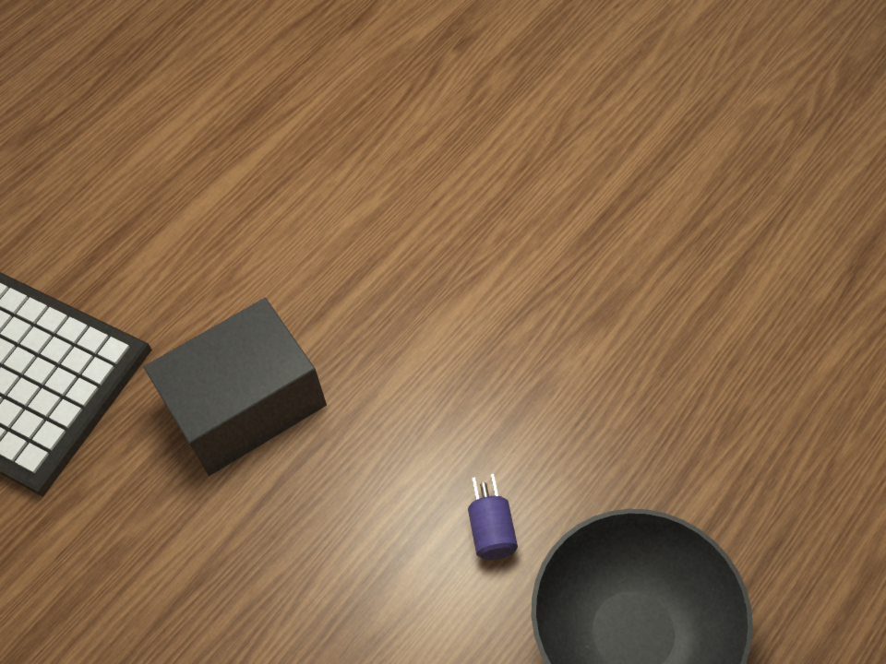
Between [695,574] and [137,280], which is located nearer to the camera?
[695,574]

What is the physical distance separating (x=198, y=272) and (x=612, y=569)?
38.5 centimetres

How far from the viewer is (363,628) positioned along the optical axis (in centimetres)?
71.0

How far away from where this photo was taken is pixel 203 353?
2.462 ft

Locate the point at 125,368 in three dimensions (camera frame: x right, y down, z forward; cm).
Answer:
(-22.9, 2.6, 79.8)

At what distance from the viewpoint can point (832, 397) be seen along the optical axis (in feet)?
2.544

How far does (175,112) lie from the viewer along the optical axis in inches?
36.80

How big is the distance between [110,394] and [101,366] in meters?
0.022

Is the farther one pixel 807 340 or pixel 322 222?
pixel 322 222

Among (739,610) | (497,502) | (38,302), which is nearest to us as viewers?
(739,610)

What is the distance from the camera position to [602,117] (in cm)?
91.0

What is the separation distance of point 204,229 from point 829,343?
18.98 inches

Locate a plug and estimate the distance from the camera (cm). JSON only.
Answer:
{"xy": [492, 524], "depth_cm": 71.2}

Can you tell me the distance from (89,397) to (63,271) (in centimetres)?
12.8

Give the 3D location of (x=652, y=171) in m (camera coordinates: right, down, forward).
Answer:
(0.167, -0.128, 0.880)

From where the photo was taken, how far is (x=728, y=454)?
2.486 feet

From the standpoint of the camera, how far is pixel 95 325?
817mm

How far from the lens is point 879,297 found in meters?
0.813
